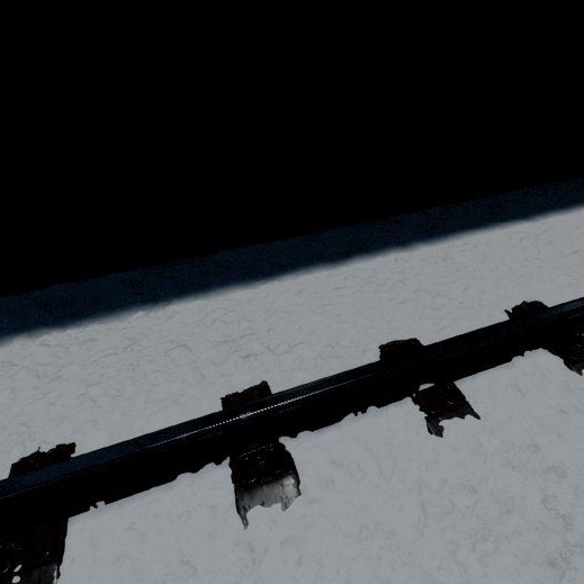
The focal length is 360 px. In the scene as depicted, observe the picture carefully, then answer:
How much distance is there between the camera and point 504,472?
1390 millimetres

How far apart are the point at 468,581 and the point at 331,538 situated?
0.46 meters

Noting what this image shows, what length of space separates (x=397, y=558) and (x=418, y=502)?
0.20 meters

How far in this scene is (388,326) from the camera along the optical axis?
6.60 ft

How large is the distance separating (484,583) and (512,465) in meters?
0.45

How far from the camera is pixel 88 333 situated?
229cm

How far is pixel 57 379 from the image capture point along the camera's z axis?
6.35 ft

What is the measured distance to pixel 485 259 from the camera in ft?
8.37

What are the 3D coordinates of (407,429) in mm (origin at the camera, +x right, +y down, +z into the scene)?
(512, 601, 1554)

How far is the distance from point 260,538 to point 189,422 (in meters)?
0.49

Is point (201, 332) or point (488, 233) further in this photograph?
point (488, 233)

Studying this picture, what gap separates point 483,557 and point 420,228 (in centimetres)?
245

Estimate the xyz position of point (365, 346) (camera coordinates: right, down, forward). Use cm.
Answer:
(40, 29, 193)

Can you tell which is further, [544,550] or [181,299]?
[181,299]

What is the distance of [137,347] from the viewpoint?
6.92 ft

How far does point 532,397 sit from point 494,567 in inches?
30.5

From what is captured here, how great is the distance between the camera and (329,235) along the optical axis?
310cm

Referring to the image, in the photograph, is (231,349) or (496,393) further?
(231,349)

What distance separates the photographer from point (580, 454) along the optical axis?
142cm

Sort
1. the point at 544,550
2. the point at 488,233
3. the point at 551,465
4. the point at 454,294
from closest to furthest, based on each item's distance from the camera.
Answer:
the point at 544,550 < the point at 551,465 < the point at 454,294 < the point at 488,233

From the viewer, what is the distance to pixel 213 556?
1257mm

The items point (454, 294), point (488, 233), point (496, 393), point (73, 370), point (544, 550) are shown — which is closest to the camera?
point (544, 550)

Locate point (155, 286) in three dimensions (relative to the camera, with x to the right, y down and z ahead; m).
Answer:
(-0.98, -0.04, 2.67)
